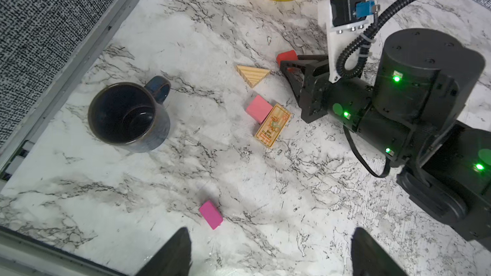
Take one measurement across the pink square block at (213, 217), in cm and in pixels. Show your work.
True span ≈ 3.0 cm
Edges: (203, 204), (219, 225)
Span in the image = √((219 − 203)² + (225 − 204)²) = 26 px
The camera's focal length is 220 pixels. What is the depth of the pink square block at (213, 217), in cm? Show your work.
Depth = focal length × true span / span in the image = 220 × 3.0 / 26 = 25.4 cm
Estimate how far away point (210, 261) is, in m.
0.279
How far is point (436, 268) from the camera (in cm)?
34.0
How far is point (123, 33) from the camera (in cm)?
32.6
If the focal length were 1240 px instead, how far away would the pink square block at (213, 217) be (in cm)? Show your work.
Depth = focal length × true span / span in the image = 1240 × 3.0 / 26 = 143.1 cm
